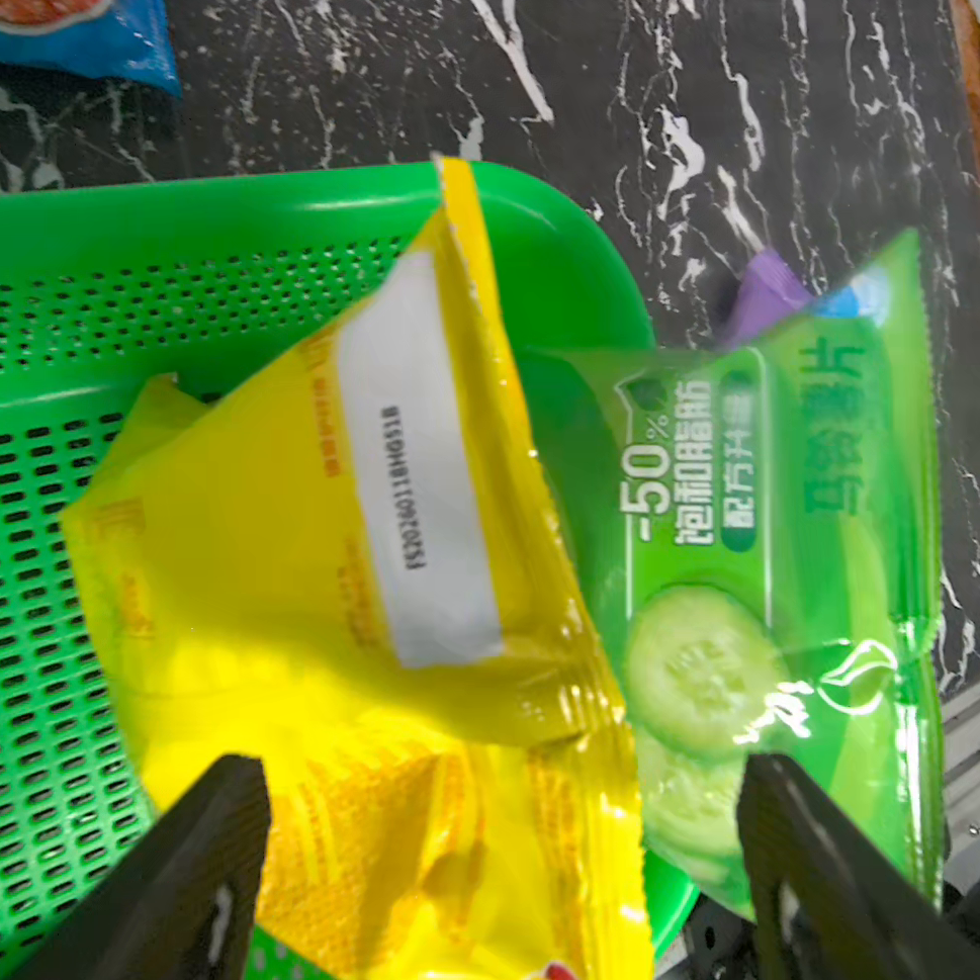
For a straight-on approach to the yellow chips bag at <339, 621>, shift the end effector 3 centimetres to the left and 0 centimetres up.
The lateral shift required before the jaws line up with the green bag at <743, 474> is 5 centimetres to the right.
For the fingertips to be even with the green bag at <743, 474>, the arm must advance 7 centimetres.
